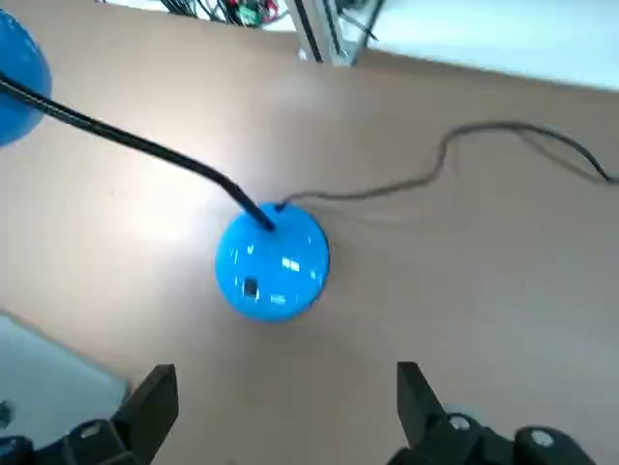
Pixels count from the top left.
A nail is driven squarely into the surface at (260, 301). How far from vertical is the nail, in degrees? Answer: 9
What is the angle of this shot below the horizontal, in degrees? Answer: 70
